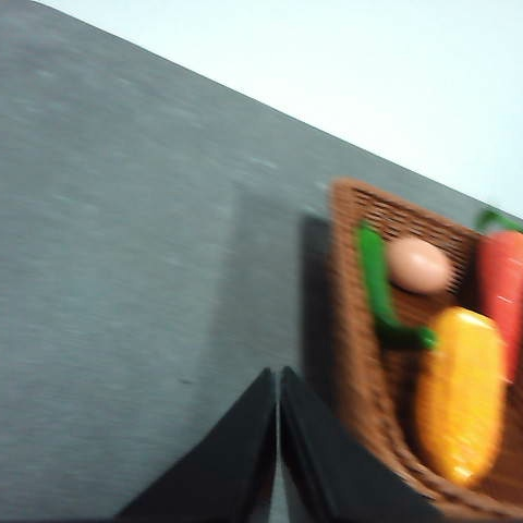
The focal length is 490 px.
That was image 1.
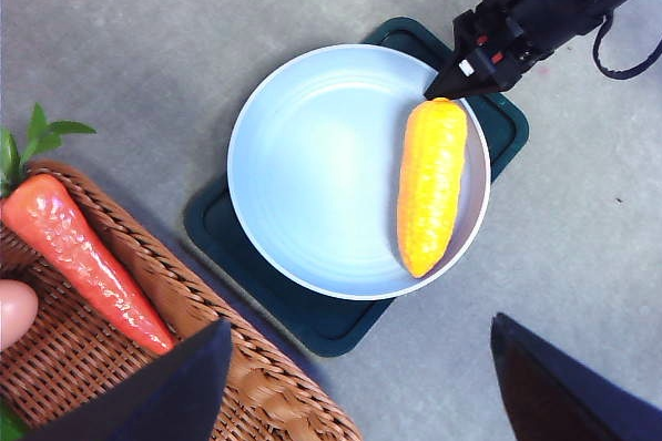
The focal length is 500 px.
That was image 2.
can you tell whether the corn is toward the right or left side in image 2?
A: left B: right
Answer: B: right
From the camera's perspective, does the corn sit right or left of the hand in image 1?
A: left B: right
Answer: B: right
